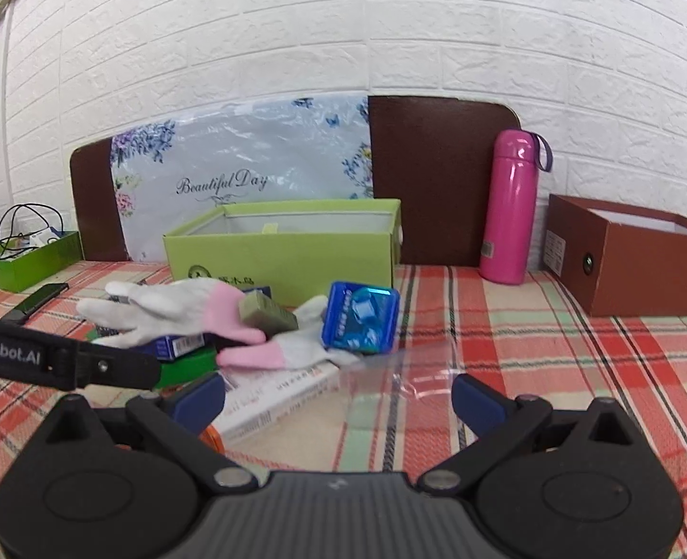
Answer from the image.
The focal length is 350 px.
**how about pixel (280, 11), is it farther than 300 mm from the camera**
yes

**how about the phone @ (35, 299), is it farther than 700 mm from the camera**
no

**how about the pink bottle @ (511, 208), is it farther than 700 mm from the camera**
no

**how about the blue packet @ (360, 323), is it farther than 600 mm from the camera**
no

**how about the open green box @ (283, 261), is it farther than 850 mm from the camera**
no

